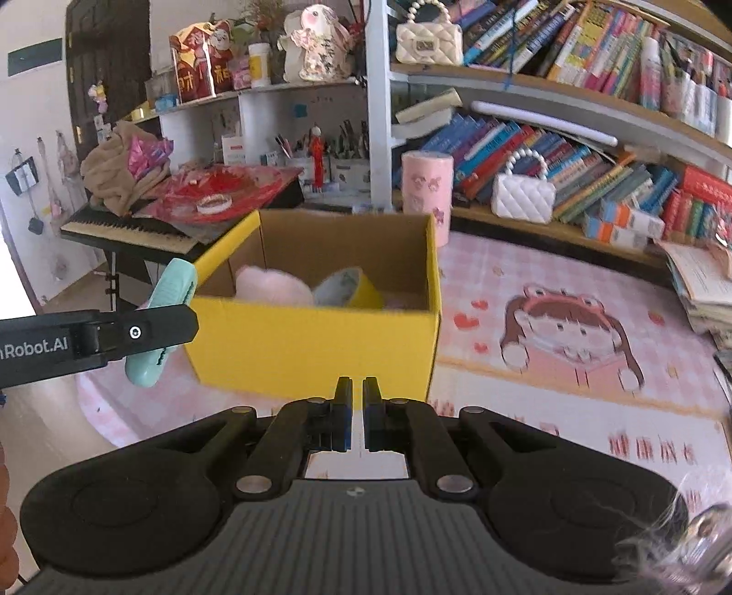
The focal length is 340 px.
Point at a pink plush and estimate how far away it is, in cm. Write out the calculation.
Position in the image: (278, 288)
Edges: (235, 282), (311, 291)
Size in the image = sqrt((311 - 235)^2 + (291 - 282)^2) = 77 px
Actual size: about 7.5 cm
Depth = focal length * actual size / size in the image = 340 * 7.5 / 77 = 33.1 cm
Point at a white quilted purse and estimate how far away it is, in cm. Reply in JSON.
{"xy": [420, 42], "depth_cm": 48.7}
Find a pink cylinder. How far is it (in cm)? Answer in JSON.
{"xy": [425, 172], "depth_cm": 52.0}
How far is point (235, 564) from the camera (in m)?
0.036
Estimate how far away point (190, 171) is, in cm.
90.3
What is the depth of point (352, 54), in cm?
61.2
